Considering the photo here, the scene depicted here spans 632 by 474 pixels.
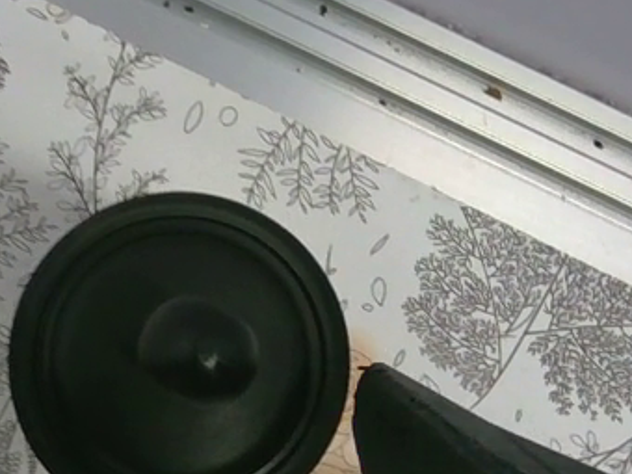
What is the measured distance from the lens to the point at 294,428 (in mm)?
142

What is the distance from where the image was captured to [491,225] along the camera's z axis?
280 mm

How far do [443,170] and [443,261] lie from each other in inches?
1.34

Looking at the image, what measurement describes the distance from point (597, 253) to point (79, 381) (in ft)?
0.687

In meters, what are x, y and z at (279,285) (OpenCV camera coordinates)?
(-0.007, 0.008, 0.141)

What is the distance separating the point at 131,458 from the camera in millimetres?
132

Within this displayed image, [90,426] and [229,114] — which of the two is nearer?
[90,426]

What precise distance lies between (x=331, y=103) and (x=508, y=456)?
20.1 centimetres

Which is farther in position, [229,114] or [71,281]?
[229,114]

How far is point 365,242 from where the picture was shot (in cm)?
26.9

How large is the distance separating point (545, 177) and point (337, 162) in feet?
0.280

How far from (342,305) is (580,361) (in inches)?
3.11

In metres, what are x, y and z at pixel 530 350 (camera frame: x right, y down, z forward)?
(0.067, 0.037, 0.276)

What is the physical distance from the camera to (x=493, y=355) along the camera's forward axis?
0.894ft

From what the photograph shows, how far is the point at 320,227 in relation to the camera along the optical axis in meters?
0.266

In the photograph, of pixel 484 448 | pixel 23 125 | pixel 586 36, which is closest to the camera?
pixel 484 448

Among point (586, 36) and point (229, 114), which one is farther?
point (586, 36)

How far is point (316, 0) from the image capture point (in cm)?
30.9

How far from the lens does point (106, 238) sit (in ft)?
0.445

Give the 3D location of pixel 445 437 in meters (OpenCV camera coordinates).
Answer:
(0.016, 0.026, 0.108)

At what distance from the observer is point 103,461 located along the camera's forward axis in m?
0.131

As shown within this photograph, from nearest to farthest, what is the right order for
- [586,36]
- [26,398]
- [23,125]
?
1. [26,398]
2. [23,125]
3. [586,36]

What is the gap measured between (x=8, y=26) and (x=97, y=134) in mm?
47
